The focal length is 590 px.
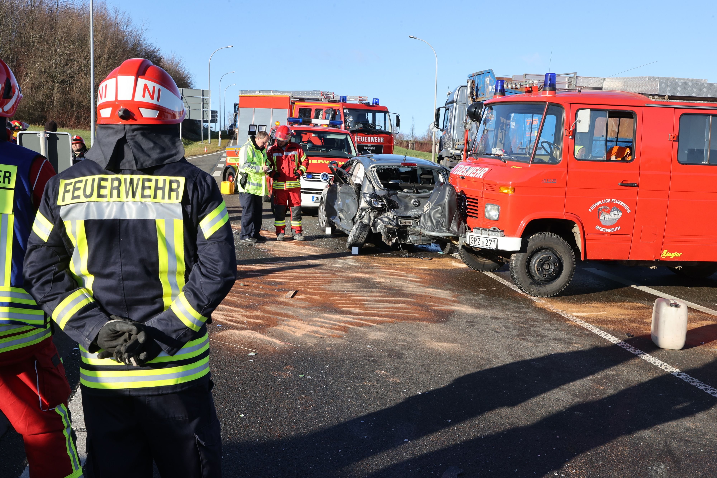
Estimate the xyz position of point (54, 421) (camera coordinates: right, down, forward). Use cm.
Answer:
(-124, 74, 240)

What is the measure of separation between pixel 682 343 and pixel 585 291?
7.87ft

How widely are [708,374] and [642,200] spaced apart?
9.18 ft

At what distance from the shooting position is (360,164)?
412 inches

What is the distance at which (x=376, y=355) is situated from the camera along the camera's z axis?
5.19 meters

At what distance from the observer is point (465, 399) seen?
4324 mm

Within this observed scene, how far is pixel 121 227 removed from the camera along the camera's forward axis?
2066 millimetres

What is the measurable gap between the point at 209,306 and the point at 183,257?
0.66ft

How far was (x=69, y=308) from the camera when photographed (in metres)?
2.07

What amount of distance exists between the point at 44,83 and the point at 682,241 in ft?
159

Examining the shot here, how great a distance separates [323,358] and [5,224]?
3.05 m

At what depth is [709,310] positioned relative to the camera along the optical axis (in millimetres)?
7234

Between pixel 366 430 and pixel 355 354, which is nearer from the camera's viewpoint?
pixel 366 430

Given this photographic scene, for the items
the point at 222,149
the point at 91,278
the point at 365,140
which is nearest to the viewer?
the point at 91,278

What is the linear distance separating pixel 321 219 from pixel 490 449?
331 inches

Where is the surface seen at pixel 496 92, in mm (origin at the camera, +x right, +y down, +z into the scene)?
(2175, -2300, 9305)

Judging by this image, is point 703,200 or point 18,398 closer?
point 18,398

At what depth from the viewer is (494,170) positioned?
7.48 m

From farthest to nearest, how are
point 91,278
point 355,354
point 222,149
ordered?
point 222,149 → point 355,354 → point 91,278

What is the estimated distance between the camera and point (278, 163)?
10.2 metres

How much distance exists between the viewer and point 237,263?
894 cm

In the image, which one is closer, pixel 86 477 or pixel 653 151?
pixel 86 477

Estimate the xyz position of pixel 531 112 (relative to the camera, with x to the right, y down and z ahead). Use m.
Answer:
(2.19, -1.60, 7.47)
